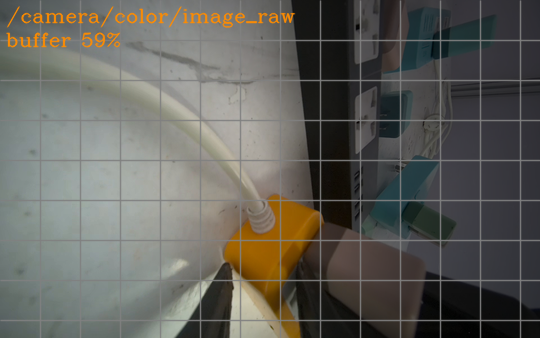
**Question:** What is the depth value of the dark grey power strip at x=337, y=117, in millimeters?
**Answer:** 112 mm.

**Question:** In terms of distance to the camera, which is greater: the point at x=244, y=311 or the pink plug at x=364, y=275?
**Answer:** The point at x=244, y=311.

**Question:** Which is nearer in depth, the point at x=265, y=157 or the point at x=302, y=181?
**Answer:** The point at x=265, y=157.

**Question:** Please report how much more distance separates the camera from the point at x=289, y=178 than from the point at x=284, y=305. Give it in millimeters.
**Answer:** 39 mm.

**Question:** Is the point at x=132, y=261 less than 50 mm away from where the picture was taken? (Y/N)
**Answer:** N.

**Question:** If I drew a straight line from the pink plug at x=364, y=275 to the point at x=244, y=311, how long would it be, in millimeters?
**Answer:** 81 mm.

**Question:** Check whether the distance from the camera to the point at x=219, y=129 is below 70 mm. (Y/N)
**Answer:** N.

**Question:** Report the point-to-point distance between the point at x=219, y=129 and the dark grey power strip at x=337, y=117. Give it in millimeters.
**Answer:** 69 mm.

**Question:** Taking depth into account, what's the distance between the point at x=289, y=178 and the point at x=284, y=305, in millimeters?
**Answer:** 67 mm.

